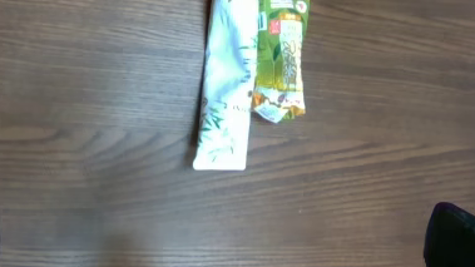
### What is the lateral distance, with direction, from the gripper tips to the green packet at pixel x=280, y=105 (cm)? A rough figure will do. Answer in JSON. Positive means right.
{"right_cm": 8}

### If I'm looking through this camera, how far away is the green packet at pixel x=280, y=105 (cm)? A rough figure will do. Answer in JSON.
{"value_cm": 42}

